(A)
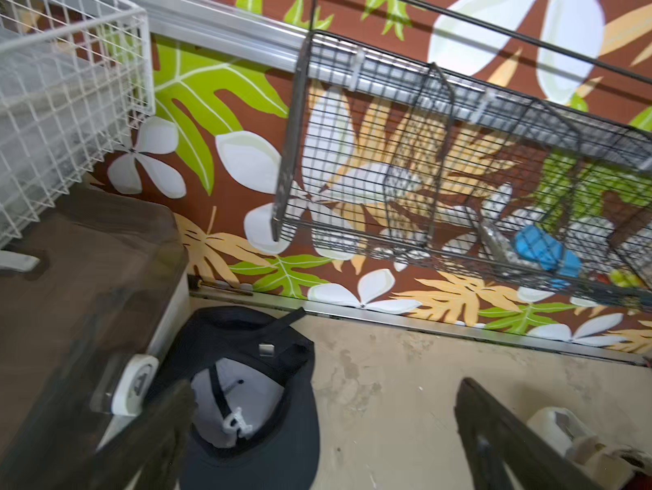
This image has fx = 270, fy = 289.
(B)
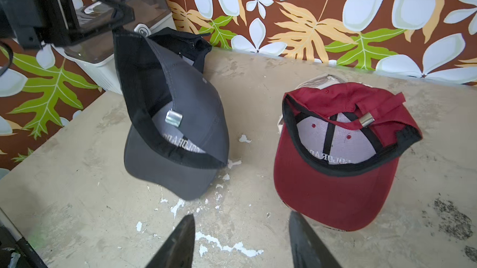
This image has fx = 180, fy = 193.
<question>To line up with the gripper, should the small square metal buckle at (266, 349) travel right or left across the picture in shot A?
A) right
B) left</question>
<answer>A)</answer>
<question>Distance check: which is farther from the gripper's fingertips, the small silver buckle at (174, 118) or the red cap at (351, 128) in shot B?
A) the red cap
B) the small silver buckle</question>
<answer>A)</answer>
